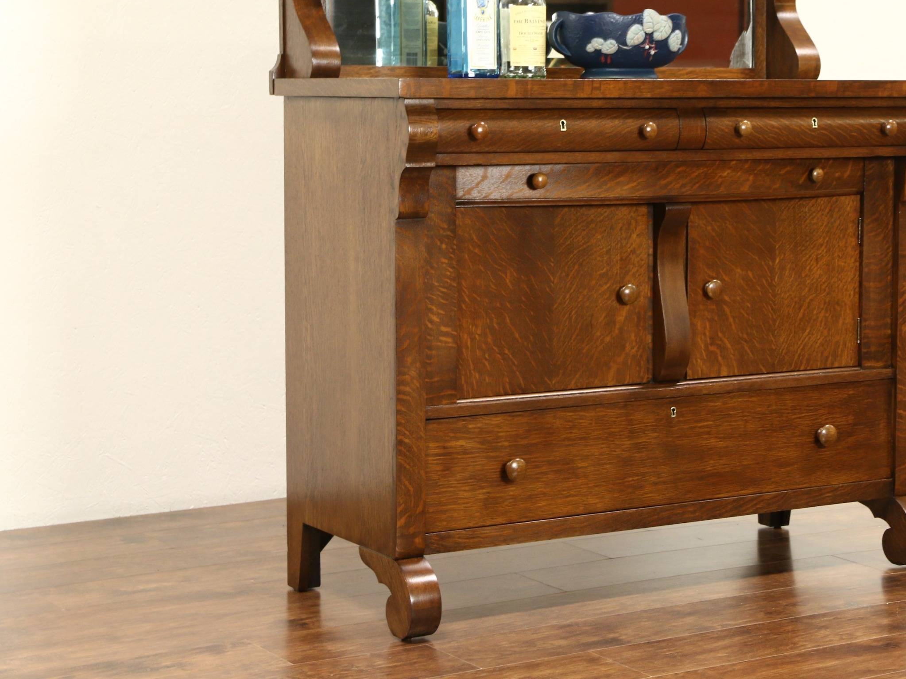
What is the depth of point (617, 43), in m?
2.959
